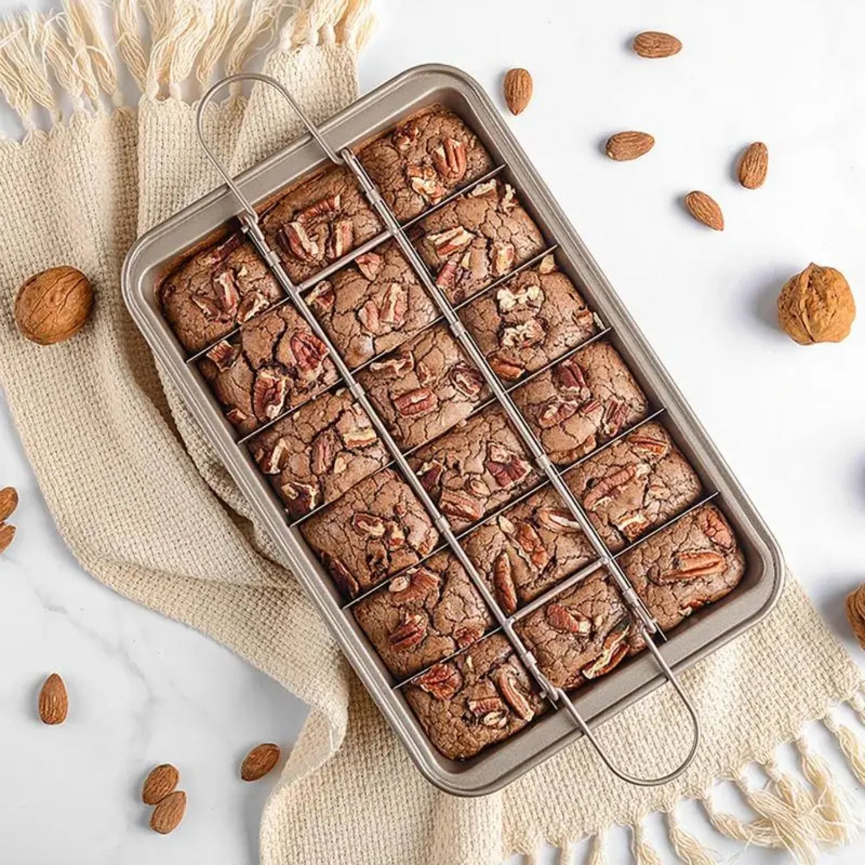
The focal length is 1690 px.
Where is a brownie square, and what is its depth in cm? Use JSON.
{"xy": [267, 367], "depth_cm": 80.0}
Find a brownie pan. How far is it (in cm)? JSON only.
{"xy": [610, 330], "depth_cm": 80.4}
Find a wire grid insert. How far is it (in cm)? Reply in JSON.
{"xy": [501, 400], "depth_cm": 79.9}
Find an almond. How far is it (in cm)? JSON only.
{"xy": [52, 701], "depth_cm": 88.0}
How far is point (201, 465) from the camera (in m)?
0.854
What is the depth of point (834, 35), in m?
0.896
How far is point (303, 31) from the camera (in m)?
0.861
